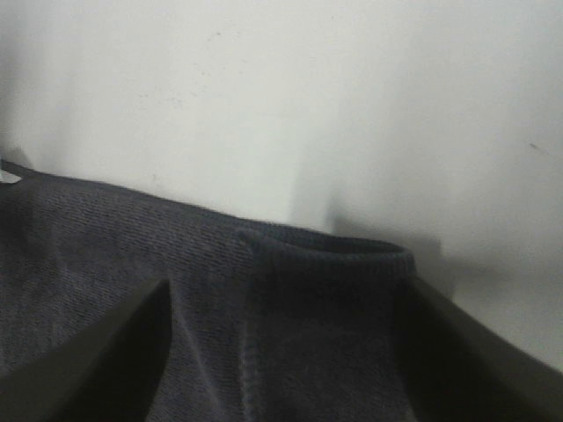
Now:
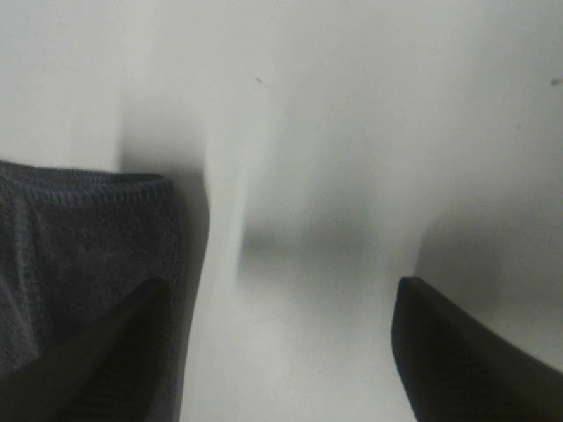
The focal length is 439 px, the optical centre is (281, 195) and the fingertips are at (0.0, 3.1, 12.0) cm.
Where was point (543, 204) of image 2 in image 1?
out of view
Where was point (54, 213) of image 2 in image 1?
[304, 283]
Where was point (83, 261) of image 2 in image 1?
[306, 334]
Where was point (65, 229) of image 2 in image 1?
[309, 302]
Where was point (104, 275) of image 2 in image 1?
[323, 353]
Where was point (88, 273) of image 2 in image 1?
[307, 348]
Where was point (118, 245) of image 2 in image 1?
[357, 326]
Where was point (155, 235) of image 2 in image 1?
[399, 318]
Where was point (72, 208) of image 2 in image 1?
[327, 279]
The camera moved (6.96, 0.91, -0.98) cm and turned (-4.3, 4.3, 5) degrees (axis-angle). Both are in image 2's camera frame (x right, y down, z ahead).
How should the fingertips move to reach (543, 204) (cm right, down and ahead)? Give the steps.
Same point in image 1: out of view, so can't triangulate
Depth by eye ≈ 12.3 cm
Right of the camera ≈ 7.2 cm
Down from the camera ≈ 0.2 cm
Offset = (right, down, depth) − fingertips = (7.2, 0.2, 12.3) − (0.0, 3.1, 12.0) = (7.2, -2.9, 0.3) cm
Would the fingertips close on that exact spot? no
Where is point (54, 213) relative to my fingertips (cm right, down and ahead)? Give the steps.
Same point in image 1: (304, 283)
Lens distortion: small
With the camera's turn undone = (304, 283) rotated by (4.3, -4.3, -5) degrees = (277, 248)
Parallax in x = 277 − 54 = 223 px
Pixels from centre = 277 − 281 = -4 px
Depth = (focal length × move right − pixels from centre × move ahead) / parallax = (439 × 6.96 − (-4) × (-0.98)) / 223 = (3055.44 − 3.92) / 223 = 3051.52 / 223 = 13.7 cm
Right of the camera = (x − centre x) × depth / focal length = (54 − 281) × 13.7 / 439 = -7.1 cm
Down from the camera = (y − centre y) × depth / focal length = (213 − 195) × 13.7 / 439 = 0.6 cm
Offset = (right, down, depth) − fingertips = (-7.1, 0.6, 13.7) − (0.0, 3.1, 12.0) = (-7.1, -2.5, 1.7) cm
Would the fingertips close on that exact spot? no
